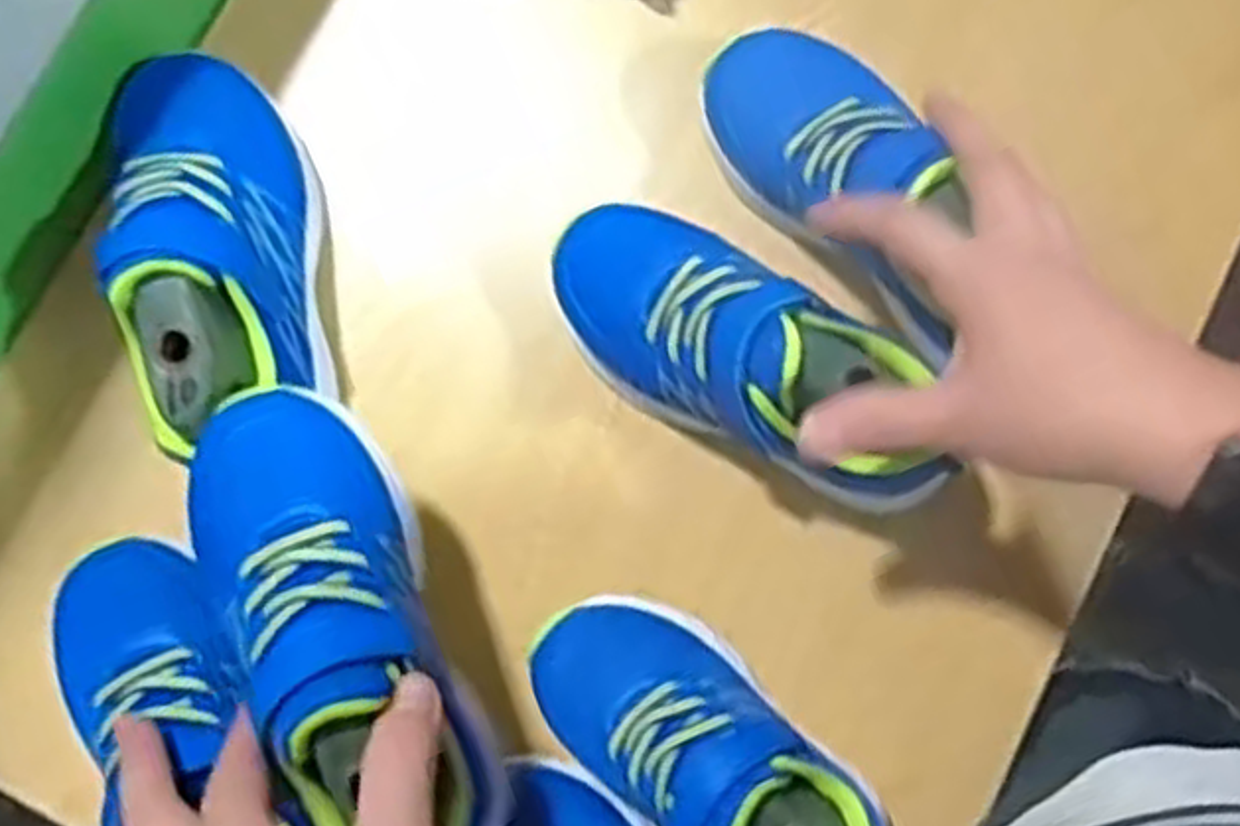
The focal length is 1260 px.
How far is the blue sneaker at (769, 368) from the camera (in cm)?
51.7
